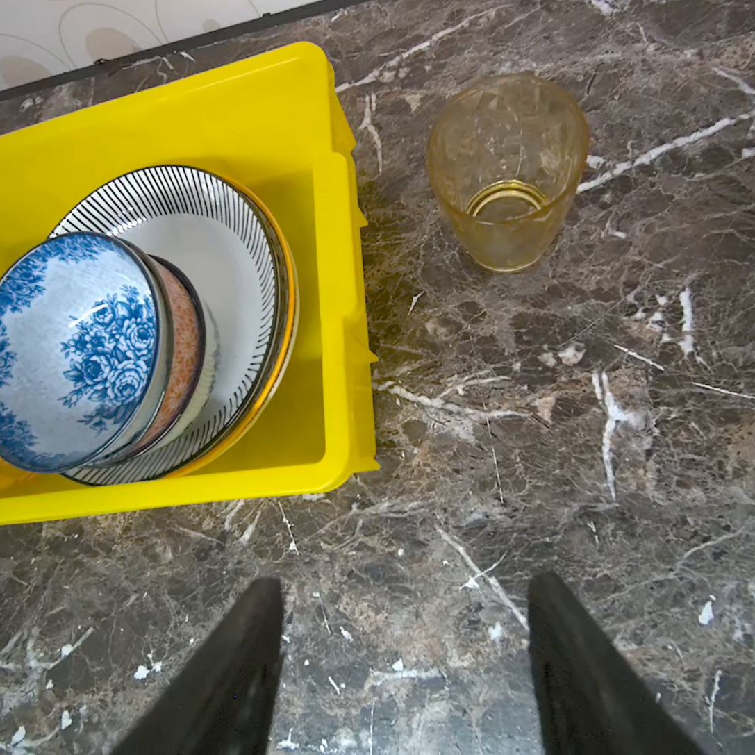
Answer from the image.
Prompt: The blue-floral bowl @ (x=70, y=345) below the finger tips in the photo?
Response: No.

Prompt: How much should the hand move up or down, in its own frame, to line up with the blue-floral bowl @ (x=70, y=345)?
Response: 1.8in down.

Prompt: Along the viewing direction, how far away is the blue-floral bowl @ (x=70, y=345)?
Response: 11.2in.

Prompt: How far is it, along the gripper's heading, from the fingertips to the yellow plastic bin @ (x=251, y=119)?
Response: 11.1in.

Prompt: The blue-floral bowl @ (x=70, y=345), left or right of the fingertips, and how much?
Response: 7.9in to the left.

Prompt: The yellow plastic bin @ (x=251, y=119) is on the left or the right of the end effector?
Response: Left.

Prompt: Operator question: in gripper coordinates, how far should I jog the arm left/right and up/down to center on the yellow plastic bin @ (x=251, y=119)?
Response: 3.9in to the left / 2.6in up.

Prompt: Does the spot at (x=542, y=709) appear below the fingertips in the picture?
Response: Yes.

